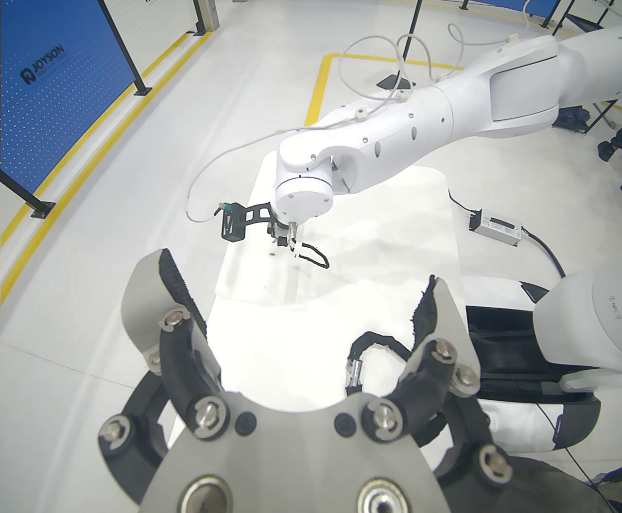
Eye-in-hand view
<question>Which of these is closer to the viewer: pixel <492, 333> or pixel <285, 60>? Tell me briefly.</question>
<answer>Pixel <492, 333>, it seems.</answer>
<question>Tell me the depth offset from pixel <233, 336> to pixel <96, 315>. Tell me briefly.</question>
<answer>25 inches farther.</answer>
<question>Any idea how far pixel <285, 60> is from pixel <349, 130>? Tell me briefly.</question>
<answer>Approximately 116 inches.</answer>
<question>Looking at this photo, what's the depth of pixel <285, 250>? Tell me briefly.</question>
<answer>Estimated at 24 inches.</answer>
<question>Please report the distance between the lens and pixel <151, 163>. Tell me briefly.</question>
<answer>67 inches, roughly.</answer>
